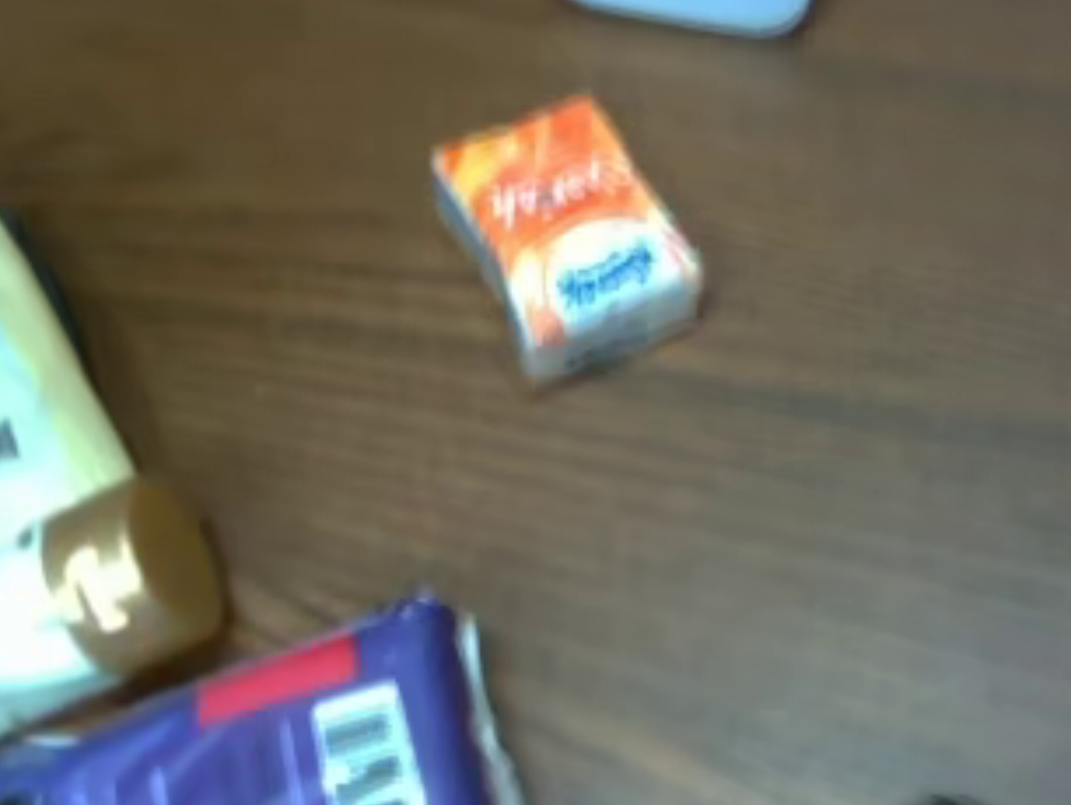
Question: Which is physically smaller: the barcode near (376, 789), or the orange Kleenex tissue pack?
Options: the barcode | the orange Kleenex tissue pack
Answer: the barcode

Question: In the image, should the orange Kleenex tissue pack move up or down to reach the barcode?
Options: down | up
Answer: down

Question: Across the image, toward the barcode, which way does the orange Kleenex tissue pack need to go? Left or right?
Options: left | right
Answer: left

